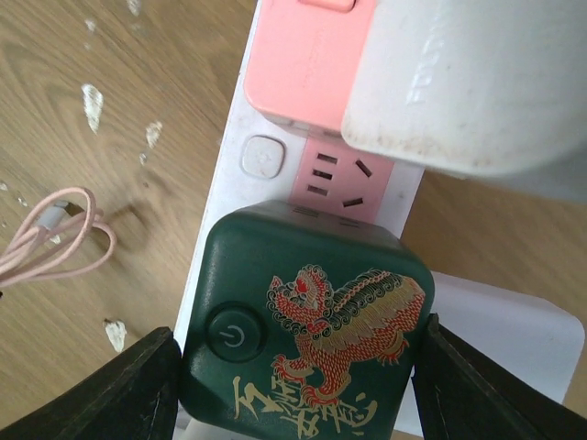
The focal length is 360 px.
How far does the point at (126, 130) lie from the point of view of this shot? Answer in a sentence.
The camera's distance to the point at (126, 130) comes out to 17.6 centimetres.

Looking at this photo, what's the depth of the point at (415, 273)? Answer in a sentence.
The distance from the camera to the point at (415, 273) is 8.3 centimetres.

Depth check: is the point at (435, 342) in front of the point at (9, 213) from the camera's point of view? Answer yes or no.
Yes

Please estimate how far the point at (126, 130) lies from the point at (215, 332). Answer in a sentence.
The Euclidean distance from the point at (126, 130) to the point at (215, 332) measures 13.1 centimetres.

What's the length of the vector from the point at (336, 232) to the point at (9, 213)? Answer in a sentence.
The distance separating the point at (336, 232) and the point at (9, 213) is roughly 19.2 centimetres.

